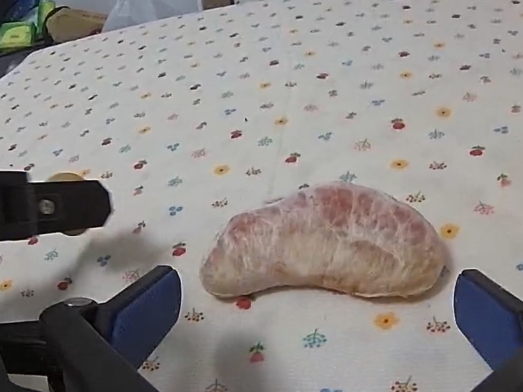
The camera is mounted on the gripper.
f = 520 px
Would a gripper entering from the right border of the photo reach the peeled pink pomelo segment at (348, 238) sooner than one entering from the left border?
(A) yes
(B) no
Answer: (A)
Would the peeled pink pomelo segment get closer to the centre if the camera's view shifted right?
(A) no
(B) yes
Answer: (B)
